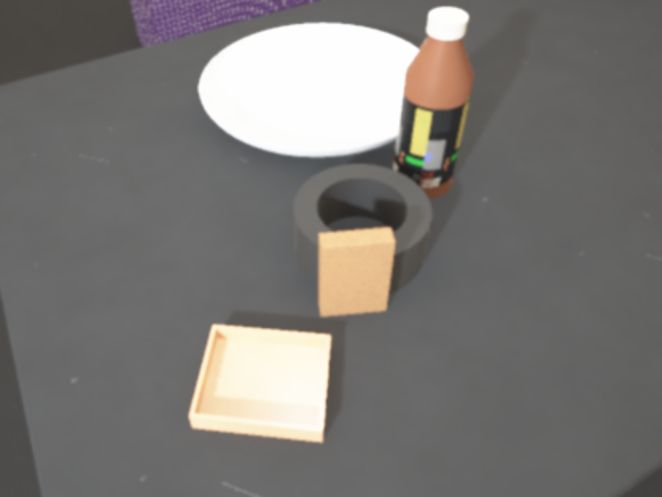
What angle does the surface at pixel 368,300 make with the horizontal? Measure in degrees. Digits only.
90

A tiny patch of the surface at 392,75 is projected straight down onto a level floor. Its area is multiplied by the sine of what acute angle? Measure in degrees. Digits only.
65

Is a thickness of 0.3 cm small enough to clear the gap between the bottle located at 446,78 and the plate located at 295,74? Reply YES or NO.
YES

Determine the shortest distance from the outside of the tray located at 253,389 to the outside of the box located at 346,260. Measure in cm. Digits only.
2.7

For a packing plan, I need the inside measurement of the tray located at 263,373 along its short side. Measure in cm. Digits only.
6.9

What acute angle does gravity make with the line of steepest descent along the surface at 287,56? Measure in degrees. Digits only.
63

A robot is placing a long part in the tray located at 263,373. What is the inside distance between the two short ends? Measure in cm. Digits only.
8.5

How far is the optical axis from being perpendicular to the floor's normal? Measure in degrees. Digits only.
47

